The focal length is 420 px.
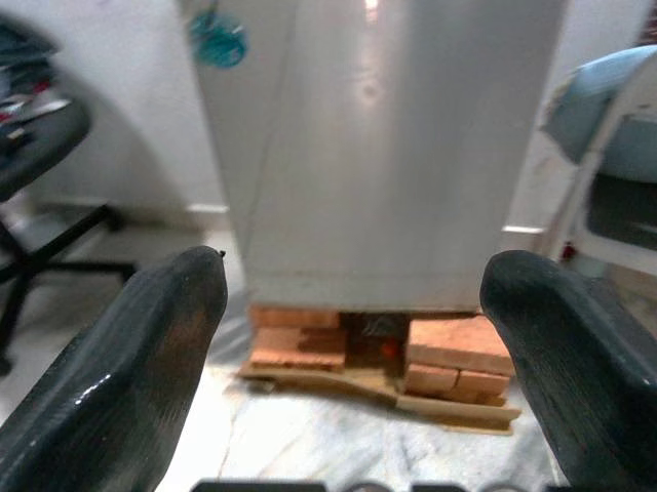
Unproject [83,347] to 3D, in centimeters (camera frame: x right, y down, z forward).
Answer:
(-3.7, 1.5, 6.2)

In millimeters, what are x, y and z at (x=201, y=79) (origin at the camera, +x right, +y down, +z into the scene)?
(-188, -243, 610)

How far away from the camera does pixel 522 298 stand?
87mm

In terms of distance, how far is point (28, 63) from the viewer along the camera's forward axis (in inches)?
35.92

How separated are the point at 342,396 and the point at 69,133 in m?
0.842

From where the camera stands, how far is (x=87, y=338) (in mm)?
64

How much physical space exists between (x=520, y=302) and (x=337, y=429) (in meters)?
0.851

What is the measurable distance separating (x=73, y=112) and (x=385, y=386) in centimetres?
93.6

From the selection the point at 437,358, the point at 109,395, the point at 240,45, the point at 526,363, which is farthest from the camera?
the point at 437,358

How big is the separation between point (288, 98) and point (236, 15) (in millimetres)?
131

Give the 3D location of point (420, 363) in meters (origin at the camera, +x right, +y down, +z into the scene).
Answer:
(0.176, 0.231, 0.819)

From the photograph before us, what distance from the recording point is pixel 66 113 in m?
0.943

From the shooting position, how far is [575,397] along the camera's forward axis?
0.069m

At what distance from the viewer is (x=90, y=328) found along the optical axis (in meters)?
0.066

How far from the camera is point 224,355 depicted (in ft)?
3.278

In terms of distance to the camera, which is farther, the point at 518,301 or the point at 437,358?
the point at 437,358

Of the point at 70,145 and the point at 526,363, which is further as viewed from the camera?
the point at 70,145

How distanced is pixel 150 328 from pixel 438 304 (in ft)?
2.747

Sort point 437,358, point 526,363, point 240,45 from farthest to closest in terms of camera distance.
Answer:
point 437,358 → point 240,45 → point 526,363

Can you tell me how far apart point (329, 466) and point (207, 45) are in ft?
2.492

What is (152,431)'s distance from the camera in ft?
0.218

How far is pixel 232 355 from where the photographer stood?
3.275 ft

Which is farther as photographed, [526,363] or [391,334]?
[391,334]
